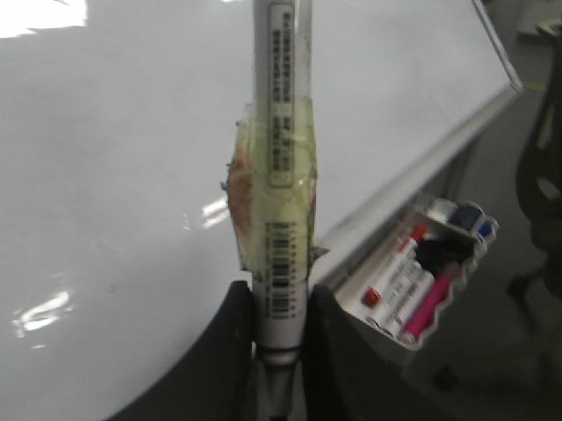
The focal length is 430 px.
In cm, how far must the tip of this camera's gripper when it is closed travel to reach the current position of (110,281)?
8.4

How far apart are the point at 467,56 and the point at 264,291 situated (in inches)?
19.08

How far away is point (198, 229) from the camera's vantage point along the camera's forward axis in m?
0.20

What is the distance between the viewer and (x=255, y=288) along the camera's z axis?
106 millimetres

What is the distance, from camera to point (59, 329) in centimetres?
15.3

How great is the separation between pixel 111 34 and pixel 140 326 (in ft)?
0.43

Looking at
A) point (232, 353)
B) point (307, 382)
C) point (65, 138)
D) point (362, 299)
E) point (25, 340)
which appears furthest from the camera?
point (362, 299)

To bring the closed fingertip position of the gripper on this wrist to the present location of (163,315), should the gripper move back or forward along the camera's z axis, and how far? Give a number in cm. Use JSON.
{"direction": "forward", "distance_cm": 6.2}

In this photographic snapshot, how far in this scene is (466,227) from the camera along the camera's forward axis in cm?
59.1

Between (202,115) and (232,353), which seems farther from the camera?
(202,115)

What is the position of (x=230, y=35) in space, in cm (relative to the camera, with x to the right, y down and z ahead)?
(-2.9, -9.1, 25.1)

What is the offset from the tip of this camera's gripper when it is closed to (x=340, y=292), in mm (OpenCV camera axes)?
(58, 64, 305)

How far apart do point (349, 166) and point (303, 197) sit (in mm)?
193

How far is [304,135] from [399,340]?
12.89 inches

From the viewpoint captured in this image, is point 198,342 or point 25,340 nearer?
point 198,342

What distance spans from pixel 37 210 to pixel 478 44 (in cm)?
53.1

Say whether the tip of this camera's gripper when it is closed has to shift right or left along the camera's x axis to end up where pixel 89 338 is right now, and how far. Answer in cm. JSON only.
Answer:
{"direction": "left", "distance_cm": 6.9}

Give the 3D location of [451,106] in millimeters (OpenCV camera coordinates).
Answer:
(169, -86, 432)

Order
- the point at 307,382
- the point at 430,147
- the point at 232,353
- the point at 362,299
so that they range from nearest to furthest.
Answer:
the point at 232,353
the point at 307,382
the point at 430,147
the point at 362,299

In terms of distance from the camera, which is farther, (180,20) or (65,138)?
(180,20)

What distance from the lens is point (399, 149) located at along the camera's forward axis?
34.2 cm

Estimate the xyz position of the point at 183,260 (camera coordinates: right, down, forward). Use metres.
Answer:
(-0.043, 0.030, 0.191)

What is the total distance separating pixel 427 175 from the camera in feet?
1.13

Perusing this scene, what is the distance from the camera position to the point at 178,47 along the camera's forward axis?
0.735 ft

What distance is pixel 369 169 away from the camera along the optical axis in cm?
30.6

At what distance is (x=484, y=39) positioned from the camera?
1.820ft

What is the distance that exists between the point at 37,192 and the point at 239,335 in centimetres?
11.5
